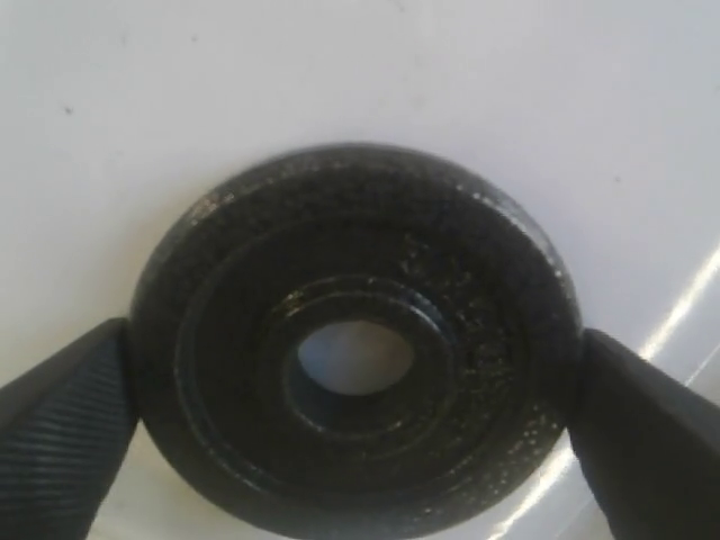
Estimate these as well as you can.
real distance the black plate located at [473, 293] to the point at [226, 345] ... 5 cm
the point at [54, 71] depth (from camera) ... 10 cm
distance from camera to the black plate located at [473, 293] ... 10 cm
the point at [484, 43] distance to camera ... 10 cm
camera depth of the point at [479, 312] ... 10 cm
